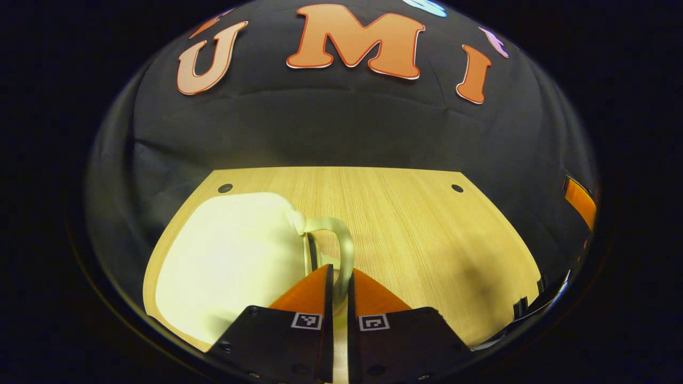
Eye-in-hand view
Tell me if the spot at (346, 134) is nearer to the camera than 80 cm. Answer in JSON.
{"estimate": true}
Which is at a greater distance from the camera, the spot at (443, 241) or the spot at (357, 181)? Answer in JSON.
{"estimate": "spot at (357, 181)"}
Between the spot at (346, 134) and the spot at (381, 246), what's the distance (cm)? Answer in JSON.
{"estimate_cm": 40.6}
